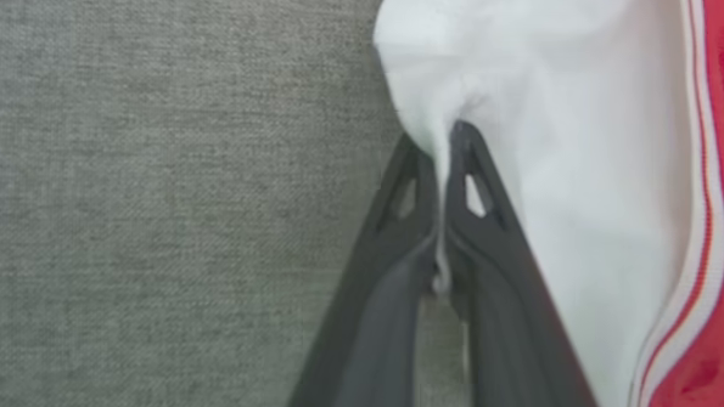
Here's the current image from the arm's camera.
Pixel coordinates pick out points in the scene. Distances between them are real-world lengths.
distance from point 189,128 to point 514,367 is roughly 90 millimetres
Relative to the camera, point 302,170 sits at a depth of 136 millimetres.
Comparing point 189,128 and point 514,367, the more distant object is point 189,128.
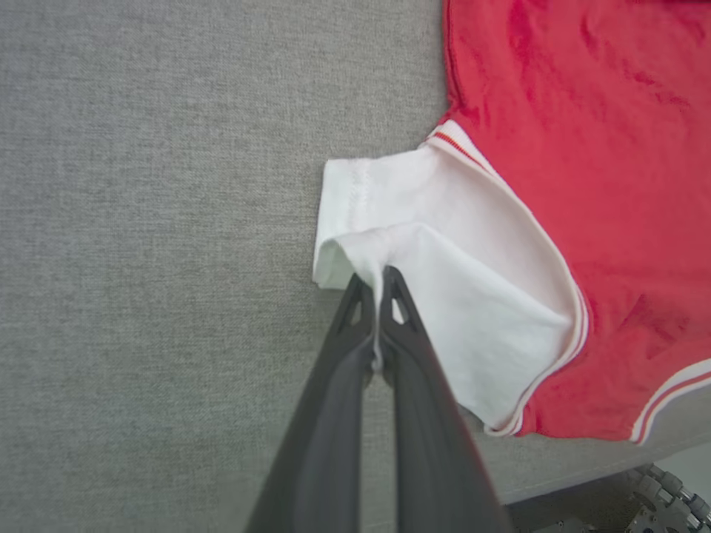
distance from point 180,240 to point 368,417 is roughly 105 millimetres
Relative to the camera, point 434,141 sits at a depth of 152 millimetres.
Comparing point 666,286 and point 11,147, the more distant object is point 666,286.
